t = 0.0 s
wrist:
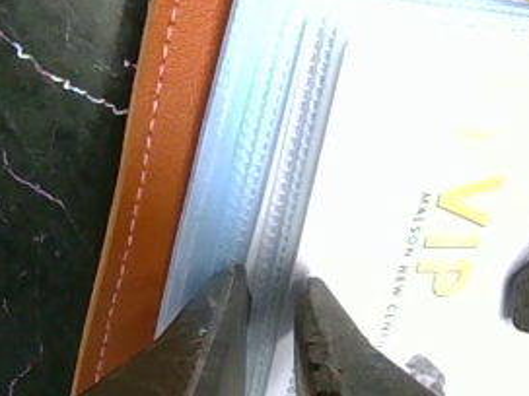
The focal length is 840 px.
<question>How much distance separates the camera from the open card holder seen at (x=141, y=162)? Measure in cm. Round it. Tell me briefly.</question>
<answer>Close to 14 centimeters.</answer>
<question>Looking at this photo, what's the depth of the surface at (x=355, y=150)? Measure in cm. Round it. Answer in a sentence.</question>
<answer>It's about 15 centimeters away.</answer>
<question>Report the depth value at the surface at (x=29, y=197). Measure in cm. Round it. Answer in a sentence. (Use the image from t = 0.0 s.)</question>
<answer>The depth is 14 centimeters.</answer>
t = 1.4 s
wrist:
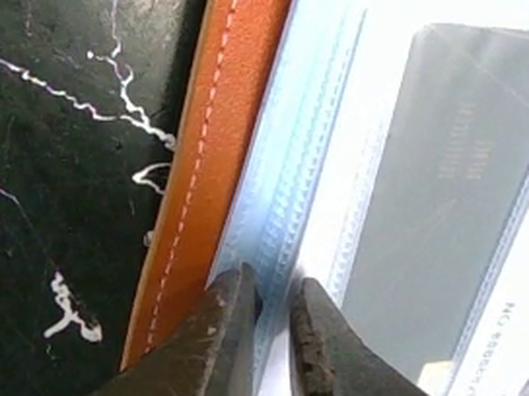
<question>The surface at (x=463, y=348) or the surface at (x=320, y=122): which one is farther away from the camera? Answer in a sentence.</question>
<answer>It would be the surface at (x=463, y=348).</answer>
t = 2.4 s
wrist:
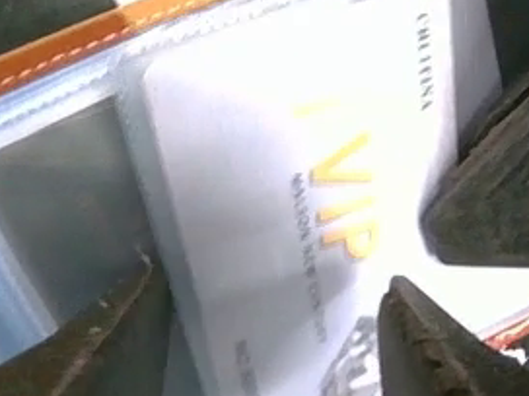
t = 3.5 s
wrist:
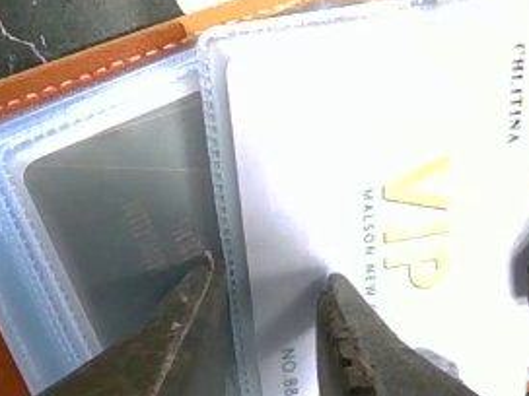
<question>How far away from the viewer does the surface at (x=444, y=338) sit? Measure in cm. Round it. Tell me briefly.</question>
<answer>16 centimeters from the camera.</answer>
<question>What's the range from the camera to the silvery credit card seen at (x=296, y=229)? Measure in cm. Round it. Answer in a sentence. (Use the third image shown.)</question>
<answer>The depth is 15 centimeters.</answer>
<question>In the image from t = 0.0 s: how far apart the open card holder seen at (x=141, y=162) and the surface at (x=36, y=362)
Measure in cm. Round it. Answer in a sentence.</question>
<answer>It's about 4 centimeters.</answer>
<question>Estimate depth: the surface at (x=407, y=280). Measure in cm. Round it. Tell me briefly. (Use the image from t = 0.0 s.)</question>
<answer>16 centimeters, roughly.</answer>
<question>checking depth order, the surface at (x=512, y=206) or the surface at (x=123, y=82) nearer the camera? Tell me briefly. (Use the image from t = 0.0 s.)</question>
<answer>Closer: the surface at (x=123, y=82)</answer>
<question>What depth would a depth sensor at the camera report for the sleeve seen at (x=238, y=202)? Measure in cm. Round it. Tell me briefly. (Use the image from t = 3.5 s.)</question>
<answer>14 centimeters, roughly.</answer>
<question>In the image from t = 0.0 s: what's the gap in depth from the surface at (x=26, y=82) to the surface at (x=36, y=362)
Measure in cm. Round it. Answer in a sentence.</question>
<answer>The surface at (x=36, y=362) is 2 centimeters farther back.</answer>
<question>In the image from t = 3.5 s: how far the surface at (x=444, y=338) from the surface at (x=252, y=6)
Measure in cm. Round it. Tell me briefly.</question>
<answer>Approximately 7 centimeters.</answer>
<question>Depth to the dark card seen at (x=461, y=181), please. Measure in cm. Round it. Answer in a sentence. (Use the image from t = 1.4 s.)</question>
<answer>I'd estimate 16 centimeters.</answer>
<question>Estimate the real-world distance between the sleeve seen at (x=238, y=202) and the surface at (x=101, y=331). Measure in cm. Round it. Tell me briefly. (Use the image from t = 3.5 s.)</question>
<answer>Around 3 centimeters, point to point.</answer>
